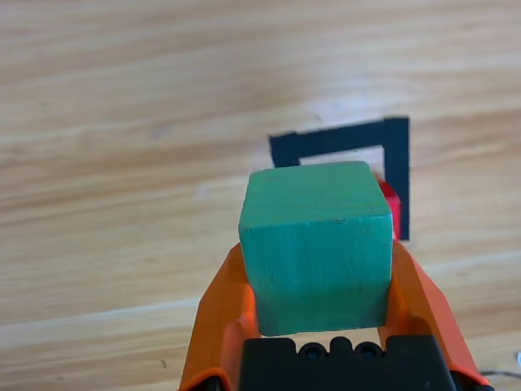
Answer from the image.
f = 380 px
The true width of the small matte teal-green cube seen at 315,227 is 4.2 cm.
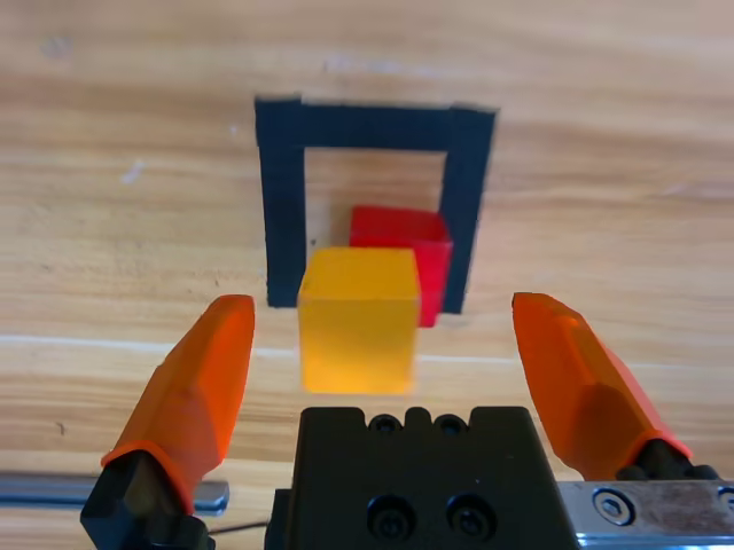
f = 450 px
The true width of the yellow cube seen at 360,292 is 3.8 cm.
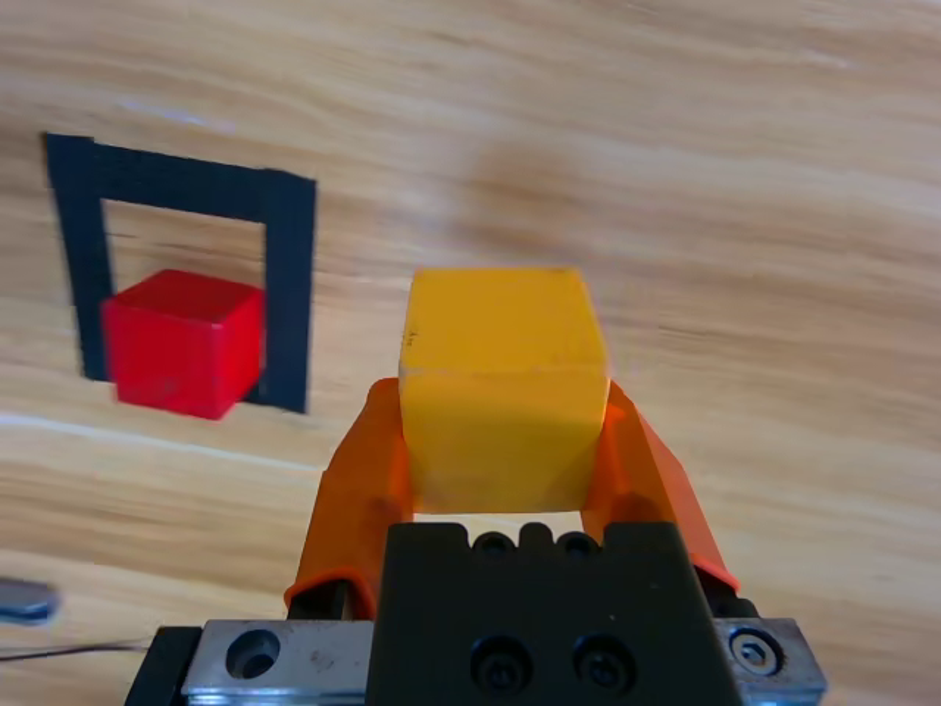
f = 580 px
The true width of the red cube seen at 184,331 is 5.7 cm.
